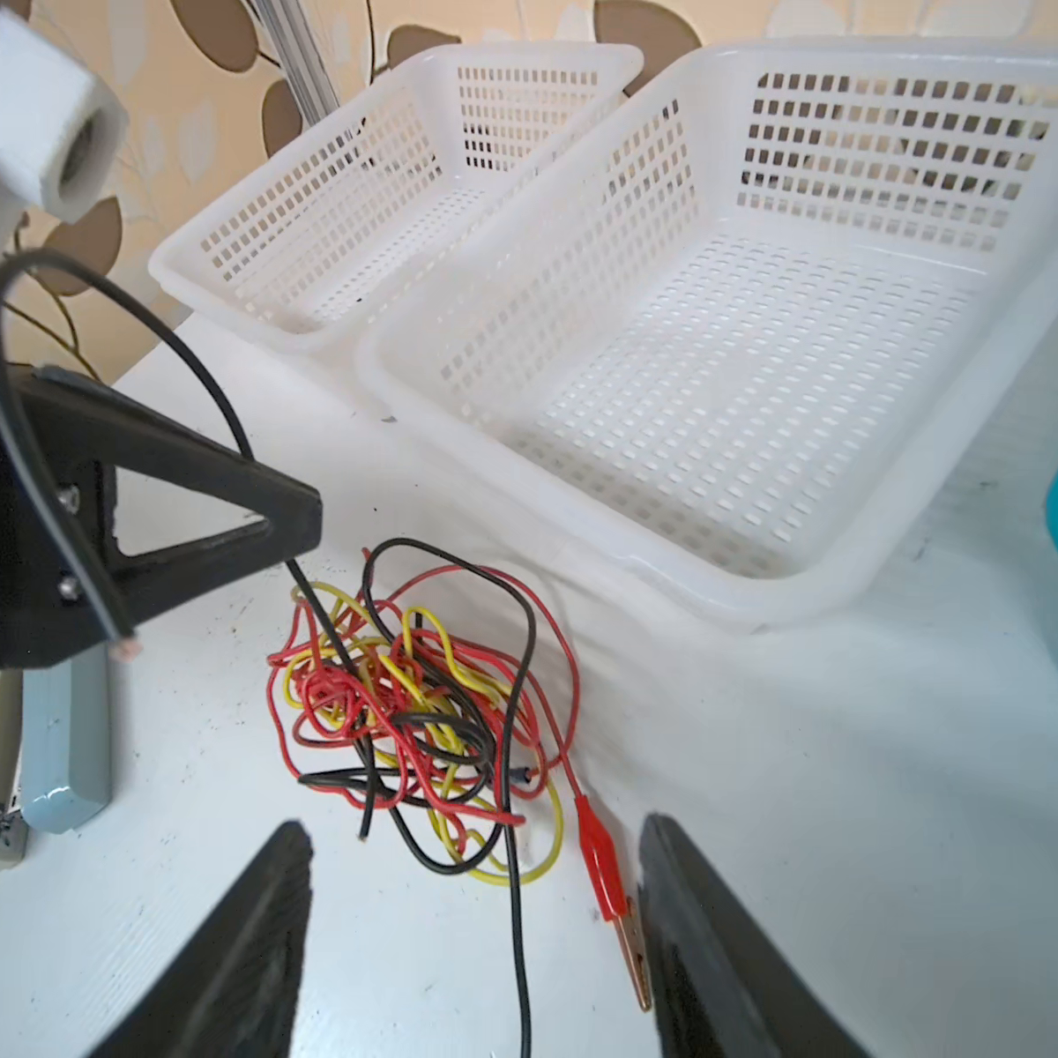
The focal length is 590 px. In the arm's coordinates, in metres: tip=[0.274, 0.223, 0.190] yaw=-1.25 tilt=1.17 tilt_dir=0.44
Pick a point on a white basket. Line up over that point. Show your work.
White basket: at (721, 343)
Spot straight below the gripper: (590, 956)
Offset right in the picture: about 0.125 m
Offset up in the picture: about 0.304 m
Picture right, in the arm's axes = (cos(yaw), sin(yaw)) = (cos(-1.25), sin(-1.25)) = (0.315, -0.949)
Picture up, in the arm's axes = (-sin(yaw), cos(yaw)) = (0.949, 0.315)
Move = offset right * picture right + offset up * picture up = 0.125 * (0.315, -0.949) + 0.304 * (0.949, 0.315) = (0.328, -0.023) m
New position = tip + move = (0.274, 0.223) + (0.328, -0.023) = (0.602, 0.200) m
Distance to move = sqrt(0.328^2 + (-0.023)^2) = 0.329 m
Lined up already (within 0.02 m)? 0.329 >= 0.02, so no
